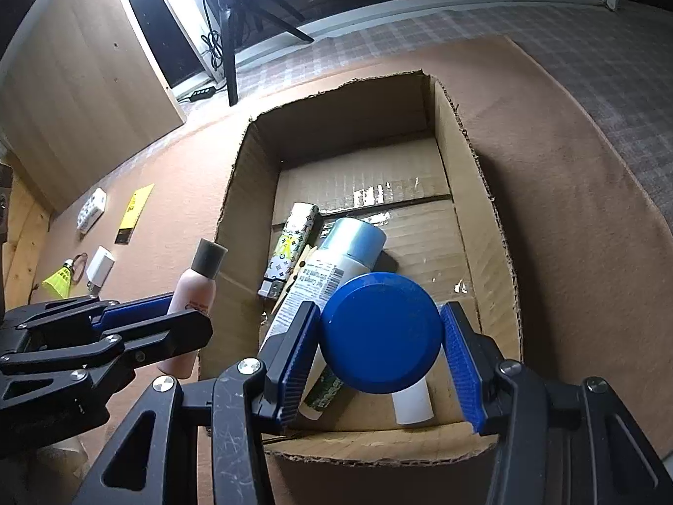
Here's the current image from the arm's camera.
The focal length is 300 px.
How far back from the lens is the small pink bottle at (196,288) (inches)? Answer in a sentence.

The small pink bottle at (196,288) appears at a camera distance of 4.7 inches.

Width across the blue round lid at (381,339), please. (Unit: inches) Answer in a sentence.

To grasp the blue round lid at (381,339), the gripper must open about 1.8 inches.

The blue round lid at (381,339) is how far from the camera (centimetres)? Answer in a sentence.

The blue round lid at (381,339) appears at a camera distance of 10.5 centimetres.

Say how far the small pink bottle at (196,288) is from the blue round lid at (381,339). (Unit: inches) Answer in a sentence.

The small pink bottle at (196,288) and the blue round lid at (381,339) sit about 3.4 inches from each other.

